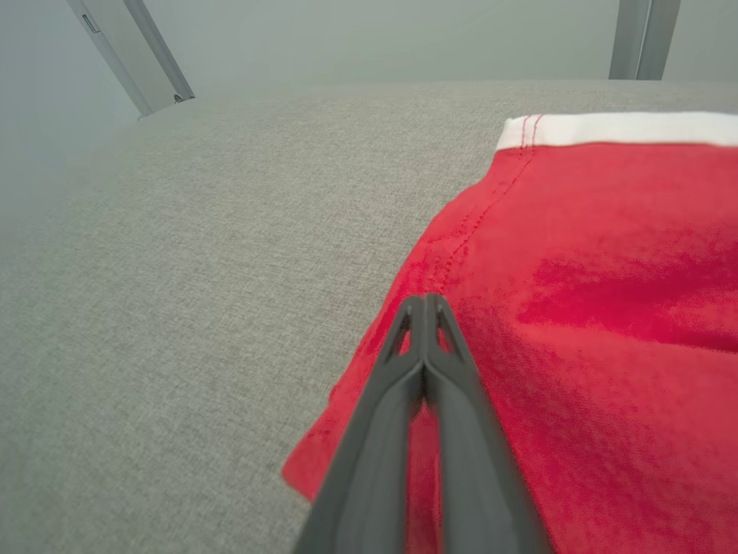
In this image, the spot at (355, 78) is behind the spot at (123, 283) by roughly 47 cm.
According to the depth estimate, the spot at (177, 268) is 23 cm from the camera.
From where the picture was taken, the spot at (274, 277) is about 20 cm away.
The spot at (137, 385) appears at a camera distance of 18 cm.
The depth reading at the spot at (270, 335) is 17 cm.
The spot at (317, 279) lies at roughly 19 cm from the camera.
